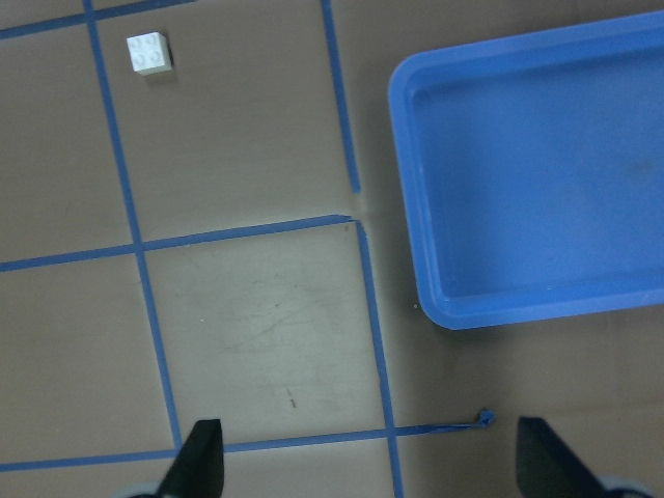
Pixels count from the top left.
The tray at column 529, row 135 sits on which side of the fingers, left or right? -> right
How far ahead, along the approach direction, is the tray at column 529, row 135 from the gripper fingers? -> about 33 centimetres
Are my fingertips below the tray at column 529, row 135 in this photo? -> yes
